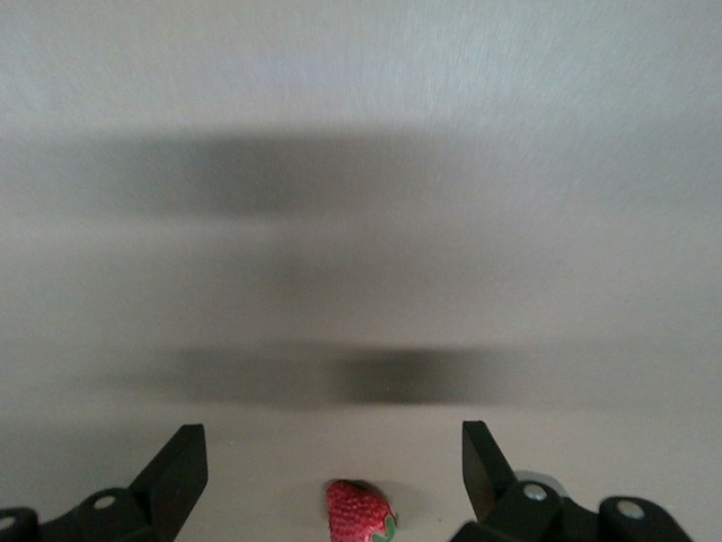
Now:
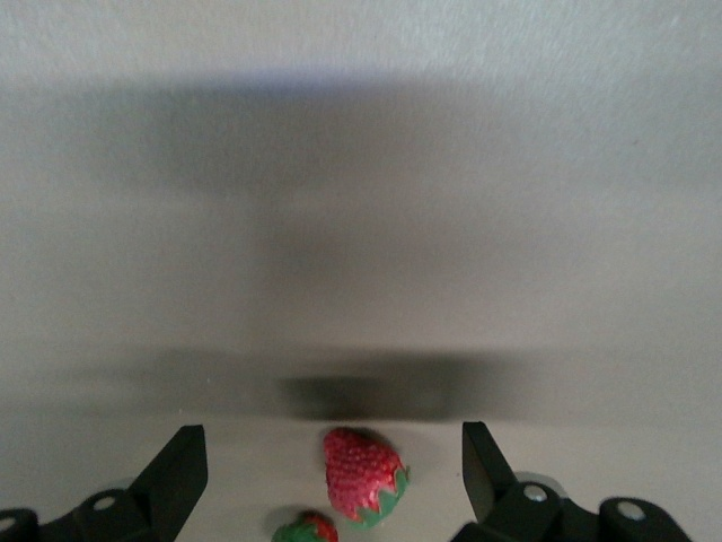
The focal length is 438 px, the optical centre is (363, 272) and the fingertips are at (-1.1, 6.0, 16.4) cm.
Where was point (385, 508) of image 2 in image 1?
out of view
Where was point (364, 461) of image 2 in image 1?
[360, 509]
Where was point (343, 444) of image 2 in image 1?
[343, 495]
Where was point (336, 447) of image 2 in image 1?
[337, 498]
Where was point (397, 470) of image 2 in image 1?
[387, 517]
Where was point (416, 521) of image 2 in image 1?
out of view
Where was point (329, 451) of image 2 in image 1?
[332, 501]
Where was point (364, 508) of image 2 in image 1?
out of view
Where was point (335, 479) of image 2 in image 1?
[336, 525]
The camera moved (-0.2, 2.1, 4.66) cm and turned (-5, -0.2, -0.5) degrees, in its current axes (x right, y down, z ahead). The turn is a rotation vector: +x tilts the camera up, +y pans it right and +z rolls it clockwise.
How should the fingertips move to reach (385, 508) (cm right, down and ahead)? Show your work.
Same point in image 1: out of view, so can't triangulate
Depth by eye ≈ 16.3 cm
Right of the camera = (x − centre x) × depth ÷ focal length = (385 − 363) × 16.3 ÷ 438 = 0.8 cm
Down from the camera = (y − centre y) × depth ÷ focal length = (508 − 272) × 16.3 ÷ 438 = 8.8 cm
Offset = (right, down, depth) − fingertips = (0.8, 8.8, 16.3) − (-1.1, 6.0, 16.4) = (1.9, 2.8, -0.1) cm
If I closed now, would that point be between the fingertips? no
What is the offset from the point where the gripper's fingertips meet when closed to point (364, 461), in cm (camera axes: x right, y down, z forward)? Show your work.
Same point in image 1: (360, 509)
Lens distortion: small
With the camera's turn undone = (360, 509) rotated by (5, 0.2, 0.5) degrees = (360, 462)
Parallax in x = 360 − 364 = -4 px, too small to triangulate
Depth by eye ≈ 16.6 cm
Right of the camera = (x − centre x) × depth ÷ focal length = (364 − 363) × 16.6 ÷ 438 = 0.0 cm
Down from the camera = (y − centre y) × depth ÷ focal length = (461 − 272) × 16.6 ÷ 438 = 7.2 cm
Offset = (right, down, depth) − fingertips = (0.0, 7.2, 16.6) − (-1.1, 6.0, 16.4) = (1.1, 1.2, 0.2) cm
If I closed now, would that point be between the fingertips? maybe
